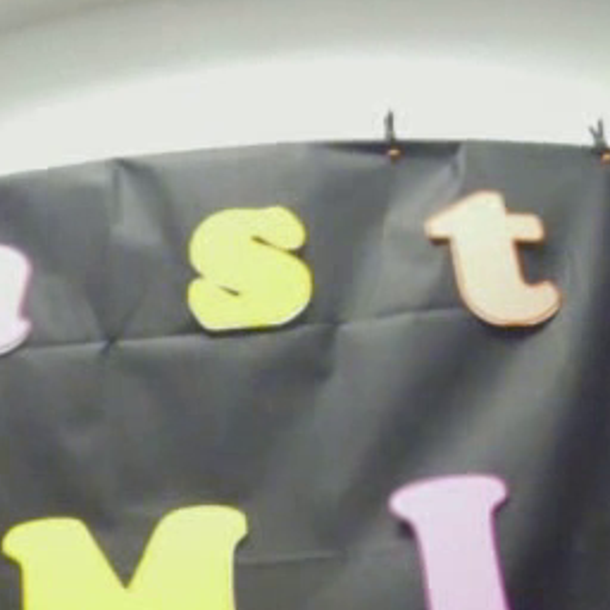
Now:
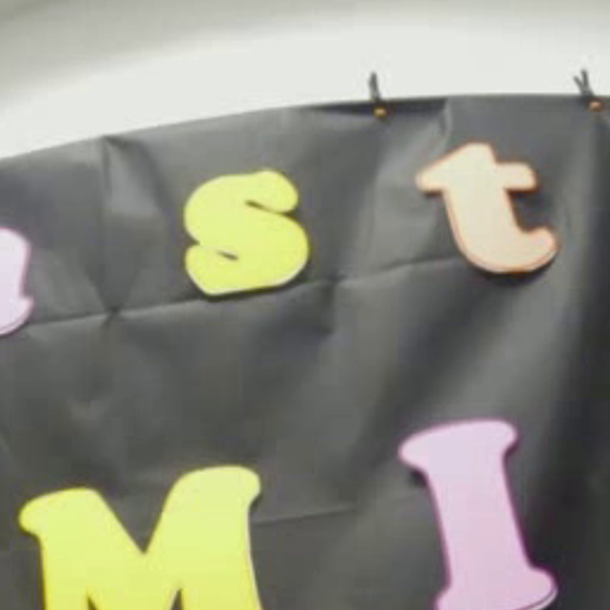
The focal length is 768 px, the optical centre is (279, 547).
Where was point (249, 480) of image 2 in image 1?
[236, 520]
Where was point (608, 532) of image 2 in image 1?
[590, 592]
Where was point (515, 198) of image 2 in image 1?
[522, 250]
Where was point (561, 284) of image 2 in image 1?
[561, 341]
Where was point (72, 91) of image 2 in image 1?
[87, 107]
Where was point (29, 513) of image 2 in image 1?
[13, 539]
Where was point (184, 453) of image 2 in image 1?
[173, 489]
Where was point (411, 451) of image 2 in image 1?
[400, 503]
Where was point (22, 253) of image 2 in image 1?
[24, 273]
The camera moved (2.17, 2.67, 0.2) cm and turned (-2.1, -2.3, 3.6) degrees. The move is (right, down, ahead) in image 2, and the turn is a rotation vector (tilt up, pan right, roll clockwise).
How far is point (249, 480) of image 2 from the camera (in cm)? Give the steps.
Match in image 1: (236, 520)
Lens distortion: too large to triangulate
Depth by eye ≈ 113.1 cm
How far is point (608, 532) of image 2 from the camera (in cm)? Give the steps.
Match in image 1: (590, 592)
Lens distortion: too large to triangulate
Depth by eye ≈ 100.7 cm
